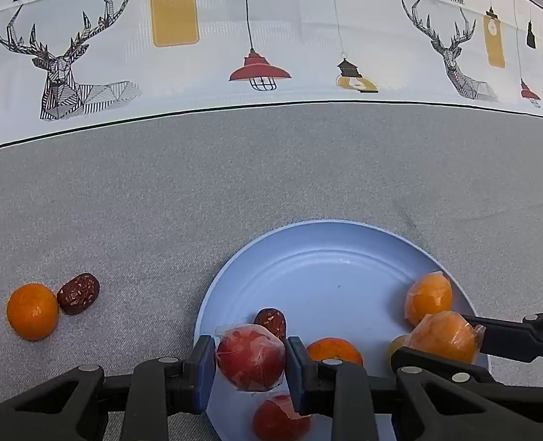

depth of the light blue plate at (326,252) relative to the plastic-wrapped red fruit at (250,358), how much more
About 5 in.

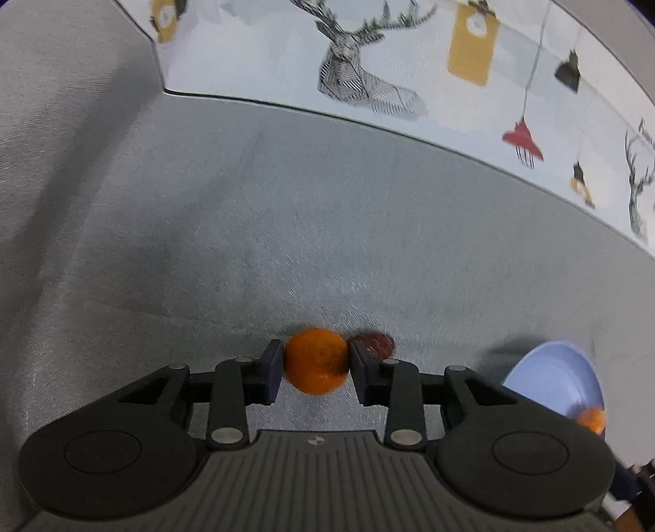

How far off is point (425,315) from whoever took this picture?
About 8 in.

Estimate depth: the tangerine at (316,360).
About 6 in.

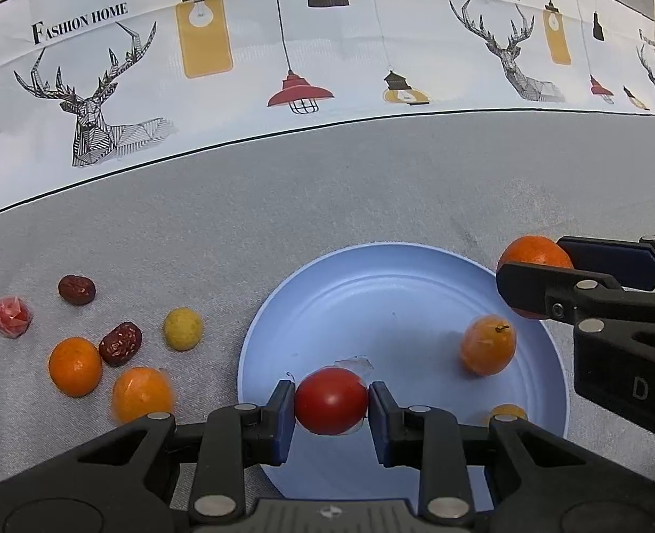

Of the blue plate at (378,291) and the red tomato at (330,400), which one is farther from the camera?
The blue plate.

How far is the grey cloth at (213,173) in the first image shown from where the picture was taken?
About 13 in.

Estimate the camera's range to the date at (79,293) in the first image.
About 9 in.

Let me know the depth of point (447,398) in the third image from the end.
About 3 in.

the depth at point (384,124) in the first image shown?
About 17 in.

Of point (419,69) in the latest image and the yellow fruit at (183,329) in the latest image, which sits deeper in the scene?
Point (419,69) in the latest image.

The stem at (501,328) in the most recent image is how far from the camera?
About 8 in.

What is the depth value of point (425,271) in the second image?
About 9 in.

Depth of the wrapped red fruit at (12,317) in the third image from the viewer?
About 9 in.

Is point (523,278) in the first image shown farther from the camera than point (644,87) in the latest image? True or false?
False.

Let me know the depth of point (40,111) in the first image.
About 14 in.

